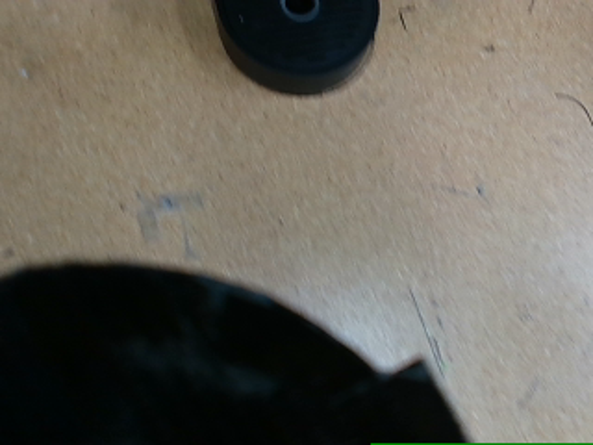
A string stretched from point (577, 364) to point (373, 355) would measure 15 cm.
Straight-line distance, point (202, 171) to point (356, 30): 15 cm.
Looking through the camera, point (577, 364) is about 40 cm away.
Point (473, 412) appears at a camera distance of 38 cm.
The camera is separated from point (356, 30) by 41 cm.
